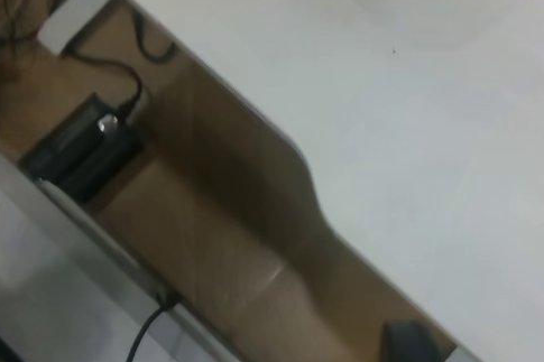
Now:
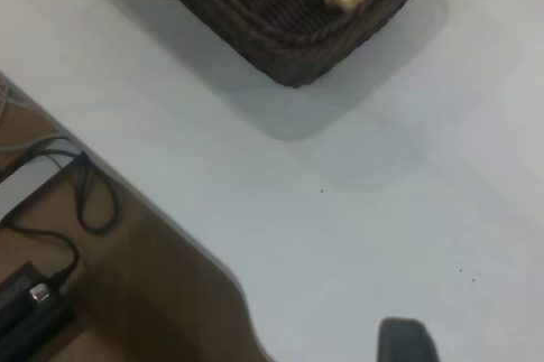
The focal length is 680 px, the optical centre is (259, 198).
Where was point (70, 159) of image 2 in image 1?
out of view
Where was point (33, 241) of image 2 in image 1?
[95, 70]
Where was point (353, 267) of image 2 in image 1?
[431, 140]
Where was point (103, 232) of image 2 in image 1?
[164, 60]
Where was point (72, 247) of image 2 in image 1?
[134, 76]
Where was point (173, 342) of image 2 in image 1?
[239, 172]
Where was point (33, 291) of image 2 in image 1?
[101, 123]
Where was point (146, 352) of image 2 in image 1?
[214, 181]
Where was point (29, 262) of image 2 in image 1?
[94, 93]
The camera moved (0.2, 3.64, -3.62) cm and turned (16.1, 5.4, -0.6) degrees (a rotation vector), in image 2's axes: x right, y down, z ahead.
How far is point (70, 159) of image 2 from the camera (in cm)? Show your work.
In image 1: out of view, so can't triangulate
Depth by eye ≈ 142.6 cm
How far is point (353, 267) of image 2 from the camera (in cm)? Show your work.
In image 1: (431, 140)
Lens distortion: small
Without the rotation = (431, 140) rotated by (-16.1, -5.4, 0.6) degrees = (366, 334)
Disparity in y = 334 - 267 = 67 px
Pixels from centre = 334 - 198 = 136 px
Depth = (focal length · move down - pixels from centre · move ahead) / disparity = (680 · 3.64 - 136 · (-3.62)) / 67 = (2475.2 - (-492.32)) / 67 = 2967.52 / 67 = 44.3 cm
